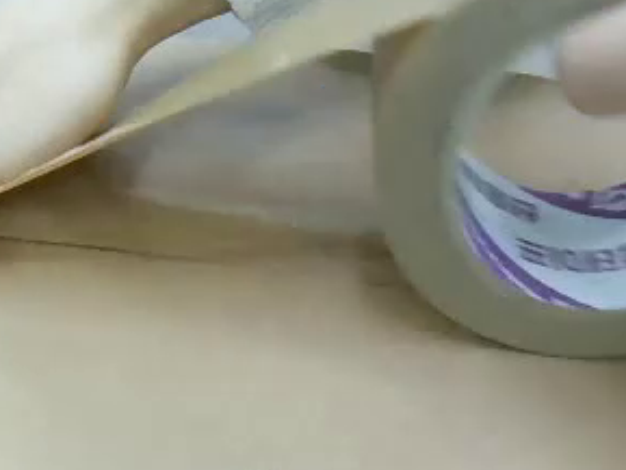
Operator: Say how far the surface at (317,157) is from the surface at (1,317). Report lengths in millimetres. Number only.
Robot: 113
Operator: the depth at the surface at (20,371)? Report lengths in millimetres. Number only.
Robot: 185
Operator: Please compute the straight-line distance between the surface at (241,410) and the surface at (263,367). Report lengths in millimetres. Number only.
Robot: 14
